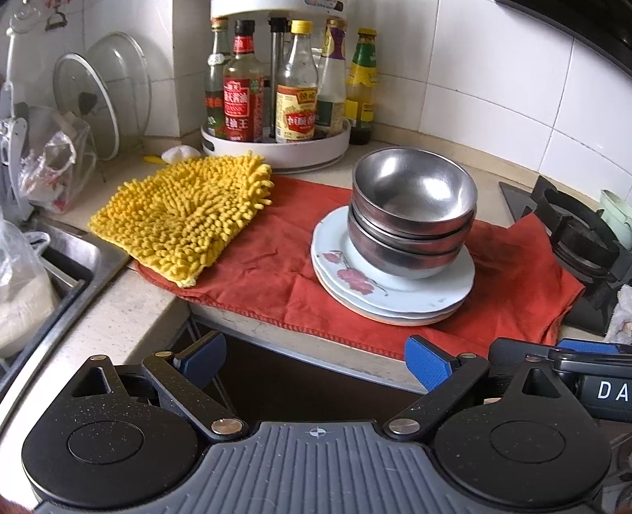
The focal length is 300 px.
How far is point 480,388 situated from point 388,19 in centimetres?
75.9

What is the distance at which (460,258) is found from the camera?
294 millimetres

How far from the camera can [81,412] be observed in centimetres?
5.1

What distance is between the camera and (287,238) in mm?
348

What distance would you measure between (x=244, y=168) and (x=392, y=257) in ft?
0.961

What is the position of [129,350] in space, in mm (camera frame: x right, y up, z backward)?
(-170, -84, -227)

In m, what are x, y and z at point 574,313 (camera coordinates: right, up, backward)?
(0.320, -0.067, -0.266)

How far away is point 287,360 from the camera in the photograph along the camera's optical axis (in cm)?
27.0

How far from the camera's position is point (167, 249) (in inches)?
11.97

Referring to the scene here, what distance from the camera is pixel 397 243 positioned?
23.3 centimetres

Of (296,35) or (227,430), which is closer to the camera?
(227,430)

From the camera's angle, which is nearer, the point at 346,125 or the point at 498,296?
the point at 498,296

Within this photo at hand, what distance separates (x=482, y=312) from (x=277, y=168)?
369 millimetres

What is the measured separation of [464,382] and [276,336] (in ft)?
0.688

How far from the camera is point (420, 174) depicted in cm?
27.0

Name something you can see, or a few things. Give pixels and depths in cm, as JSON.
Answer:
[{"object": "red cloth", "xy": [274, 269], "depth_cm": 30.6}]

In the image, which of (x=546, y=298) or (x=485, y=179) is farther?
(x=485, y=179)

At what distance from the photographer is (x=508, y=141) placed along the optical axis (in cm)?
61.4
